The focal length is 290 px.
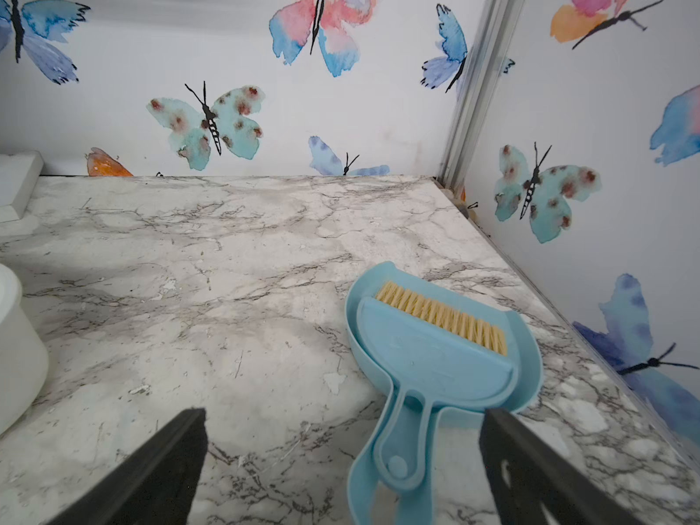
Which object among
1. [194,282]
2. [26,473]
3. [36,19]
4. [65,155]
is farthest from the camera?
[65,155]

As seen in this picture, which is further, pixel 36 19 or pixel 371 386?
pixel 36 19

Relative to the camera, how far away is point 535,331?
0.26m

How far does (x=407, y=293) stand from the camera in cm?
26.0

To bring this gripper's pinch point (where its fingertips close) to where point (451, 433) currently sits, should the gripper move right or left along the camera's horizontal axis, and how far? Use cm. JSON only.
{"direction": "right", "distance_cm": 6.7}

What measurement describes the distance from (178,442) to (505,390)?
0.612 feet

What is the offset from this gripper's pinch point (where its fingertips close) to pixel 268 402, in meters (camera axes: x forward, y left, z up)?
(0.091, 0.048, -0.033)

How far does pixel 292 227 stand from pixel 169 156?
0.745 ft

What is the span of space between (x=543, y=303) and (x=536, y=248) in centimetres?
11.2

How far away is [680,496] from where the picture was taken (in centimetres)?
18.0

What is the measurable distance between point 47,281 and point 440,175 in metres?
0.52

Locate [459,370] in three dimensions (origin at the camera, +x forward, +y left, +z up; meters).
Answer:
(0.201, -0.072, -0.067)

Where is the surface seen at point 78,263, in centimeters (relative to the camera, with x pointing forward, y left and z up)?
(25.1, 24.5, -0.1)

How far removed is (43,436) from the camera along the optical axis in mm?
155

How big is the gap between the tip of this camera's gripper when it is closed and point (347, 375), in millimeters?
114

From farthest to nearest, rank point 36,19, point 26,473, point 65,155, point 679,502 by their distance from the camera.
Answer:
point 65,155
point 36,19
point 679,502
point 26,473

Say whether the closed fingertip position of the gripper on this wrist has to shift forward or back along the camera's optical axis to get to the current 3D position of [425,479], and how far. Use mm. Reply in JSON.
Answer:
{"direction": "forward", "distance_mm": 41}

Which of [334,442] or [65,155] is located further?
[65,155]

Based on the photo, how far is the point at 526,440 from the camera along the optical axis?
0.08 m

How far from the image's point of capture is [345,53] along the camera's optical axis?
0.39 meters

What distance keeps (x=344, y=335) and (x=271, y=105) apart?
0.32 meters

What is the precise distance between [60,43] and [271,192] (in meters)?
0.28

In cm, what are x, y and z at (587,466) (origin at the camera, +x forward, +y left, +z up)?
(18.6, -14.3, -11.5)

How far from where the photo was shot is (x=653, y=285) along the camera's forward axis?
265mm

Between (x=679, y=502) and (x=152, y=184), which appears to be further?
(x=152, y=184)

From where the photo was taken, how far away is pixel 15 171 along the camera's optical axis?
0.32m

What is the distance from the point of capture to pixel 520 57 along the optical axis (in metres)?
0.38
